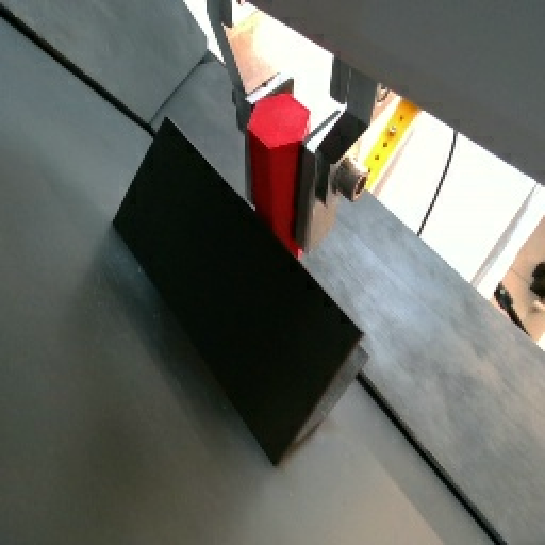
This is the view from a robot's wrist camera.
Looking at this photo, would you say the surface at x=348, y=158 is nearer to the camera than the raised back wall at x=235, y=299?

yep

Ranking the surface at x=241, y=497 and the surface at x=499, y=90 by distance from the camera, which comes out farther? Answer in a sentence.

The surface at x=241, y=497 is more distant.

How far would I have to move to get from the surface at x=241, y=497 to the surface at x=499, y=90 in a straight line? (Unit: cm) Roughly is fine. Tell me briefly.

9 cm

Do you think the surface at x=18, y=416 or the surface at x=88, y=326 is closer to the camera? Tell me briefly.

The surface at x=18, y=416, by the look of it.

